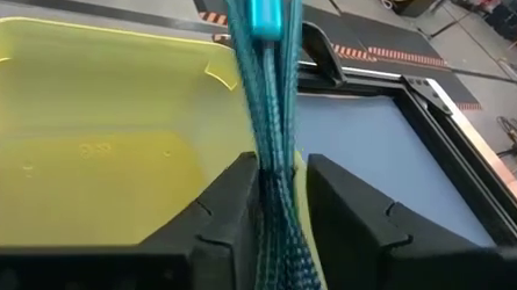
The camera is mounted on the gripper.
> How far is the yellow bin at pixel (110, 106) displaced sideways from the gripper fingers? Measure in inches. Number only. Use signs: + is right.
-3.4
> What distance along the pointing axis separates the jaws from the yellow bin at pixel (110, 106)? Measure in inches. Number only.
3.8
